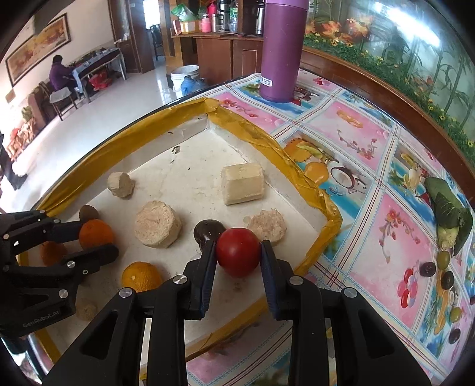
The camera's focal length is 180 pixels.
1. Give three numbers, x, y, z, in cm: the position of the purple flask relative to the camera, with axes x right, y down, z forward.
(6.6, -18.3, 24.1)
